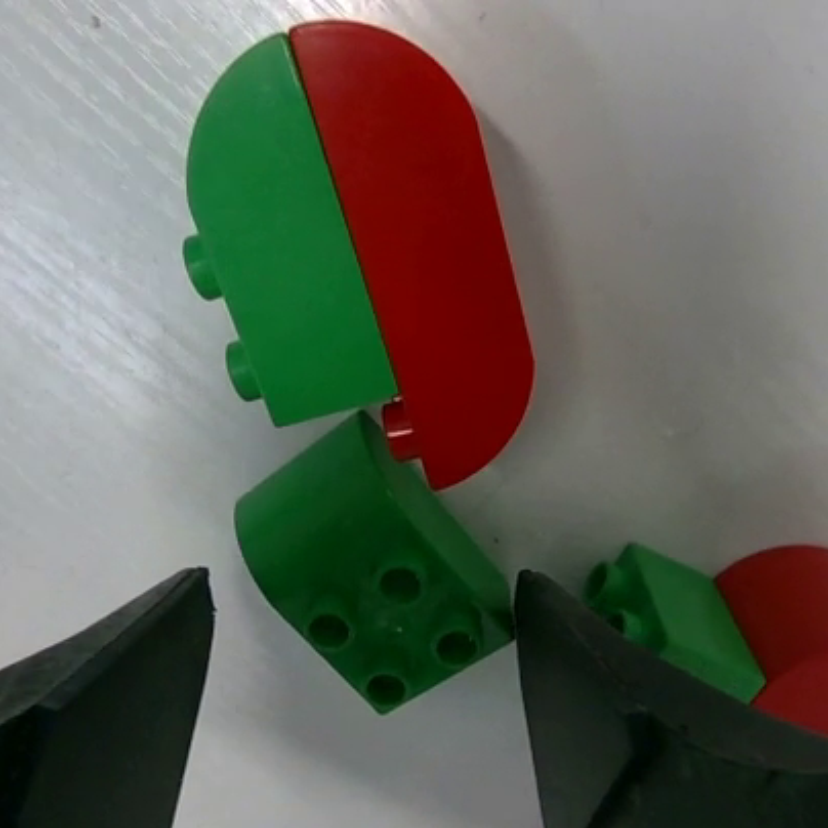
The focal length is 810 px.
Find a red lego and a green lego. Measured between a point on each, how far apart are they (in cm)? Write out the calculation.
Red lego: pixel (398, 123), depth ≈ 9.7 cm
Green lego: pixel (357, 554), depth ≈ 13.6 cm
Offset across the image ≈ 5.6 cm
Depth offset = 13.6 - 9.7 = 3.9 cm
Straight-line distance = √(offset across the image² + depth offset²) = √(5.6² + 3.9²) = 6.8 cm
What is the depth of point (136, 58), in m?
0.124
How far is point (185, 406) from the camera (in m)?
0.149
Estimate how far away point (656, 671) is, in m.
0.095
